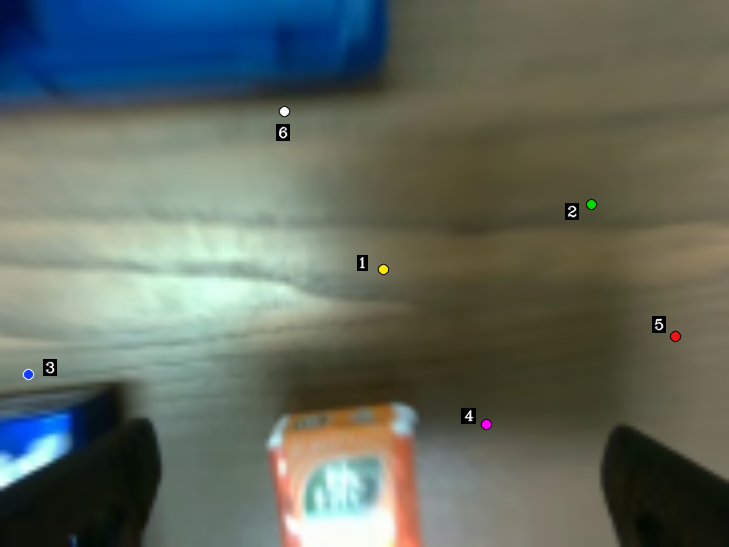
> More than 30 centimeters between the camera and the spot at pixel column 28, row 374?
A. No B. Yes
A. No
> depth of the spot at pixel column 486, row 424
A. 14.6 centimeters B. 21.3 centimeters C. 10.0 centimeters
A. 14.6 centimeters
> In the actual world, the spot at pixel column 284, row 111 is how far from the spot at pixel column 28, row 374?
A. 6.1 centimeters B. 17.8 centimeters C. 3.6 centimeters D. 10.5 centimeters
D. 10.5 centimeters
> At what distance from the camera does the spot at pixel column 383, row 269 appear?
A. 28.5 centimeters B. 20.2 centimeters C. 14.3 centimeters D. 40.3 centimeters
C. 14.3 centimeters
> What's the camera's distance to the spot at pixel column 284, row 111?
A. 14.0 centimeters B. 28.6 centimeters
A. 14.0 centimeters
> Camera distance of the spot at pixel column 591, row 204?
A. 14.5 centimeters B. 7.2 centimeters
A. 14.5 centimeters
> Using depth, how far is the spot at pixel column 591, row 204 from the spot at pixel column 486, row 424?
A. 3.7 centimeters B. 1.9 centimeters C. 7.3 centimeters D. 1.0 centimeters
C. 7.3 centimeters
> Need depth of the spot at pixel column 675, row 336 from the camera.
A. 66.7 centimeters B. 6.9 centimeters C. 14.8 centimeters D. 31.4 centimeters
C. 14.8 centimeters
